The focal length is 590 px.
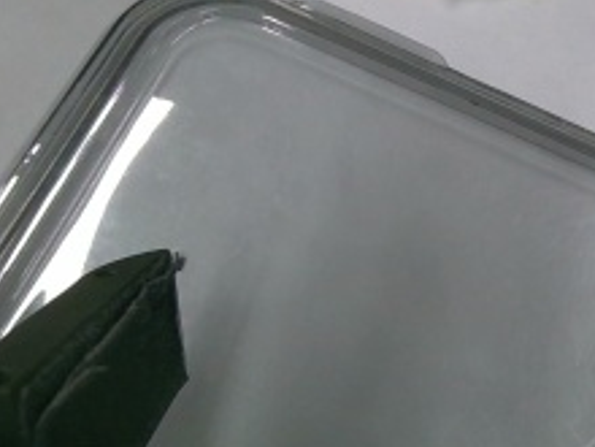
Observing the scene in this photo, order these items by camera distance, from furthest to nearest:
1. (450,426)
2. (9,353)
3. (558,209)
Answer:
(558,209)
(450,426)
(9,353)

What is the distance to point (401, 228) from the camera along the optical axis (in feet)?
0.47

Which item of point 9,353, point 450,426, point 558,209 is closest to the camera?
point 9,353

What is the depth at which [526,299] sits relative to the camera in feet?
0.46

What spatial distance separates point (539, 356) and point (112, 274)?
9.9 centimetres

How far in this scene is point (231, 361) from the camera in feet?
0.41

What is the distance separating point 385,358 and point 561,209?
0.07m

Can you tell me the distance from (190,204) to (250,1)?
6.0 cm

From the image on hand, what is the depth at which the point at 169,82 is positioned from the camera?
0.15m

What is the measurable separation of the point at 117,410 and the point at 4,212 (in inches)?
2.73

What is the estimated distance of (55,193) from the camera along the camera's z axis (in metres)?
0.13

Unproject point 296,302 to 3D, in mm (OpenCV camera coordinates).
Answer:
(0, 17, 132)

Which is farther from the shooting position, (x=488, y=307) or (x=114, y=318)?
(x=488, y=307)

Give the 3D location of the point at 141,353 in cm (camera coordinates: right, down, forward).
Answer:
(-2.1, 1.8, 8.4)

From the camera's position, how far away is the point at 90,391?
0.07 meters

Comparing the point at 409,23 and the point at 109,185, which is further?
the point at 409,23

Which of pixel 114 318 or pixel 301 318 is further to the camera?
pixel 301 318

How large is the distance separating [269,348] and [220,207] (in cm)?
3.4

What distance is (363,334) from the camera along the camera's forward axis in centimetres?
13.1

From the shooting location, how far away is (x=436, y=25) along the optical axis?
0.17 metres

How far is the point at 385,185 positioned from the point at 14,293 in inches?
3.28

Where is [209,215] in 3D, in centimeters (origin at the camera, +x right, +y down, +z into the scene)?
(-1.9, -0.2, 13.7)

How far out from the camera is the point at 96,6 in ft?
0.51
